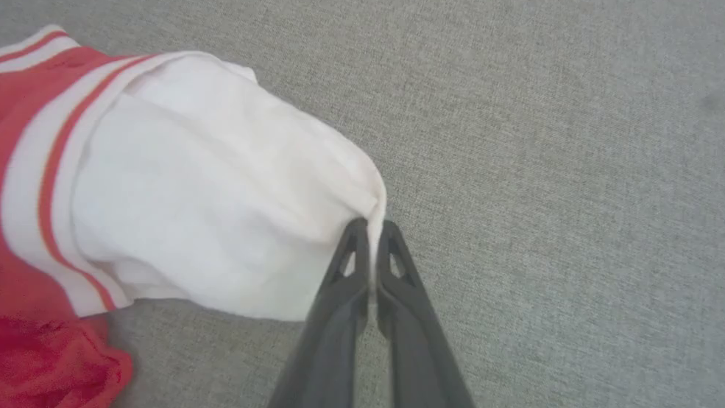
the spot at x=613, y=175 depth (from camera) = 16.5 cm
estimated depth of the spot at x=84, y=378 = 12.6 cm
range the spot at x=84, y=378 to the spot at x=53, y=354 = 1.3 cm
depth to the spot at x=53, y=354 = 12.3 cm
farther from lens, the spot at x=533, y=162 or the spot at x=506, y=364 = the spot at x=533, y=162
depth reading for the spot at x=536, y=343 = 14.3 cm
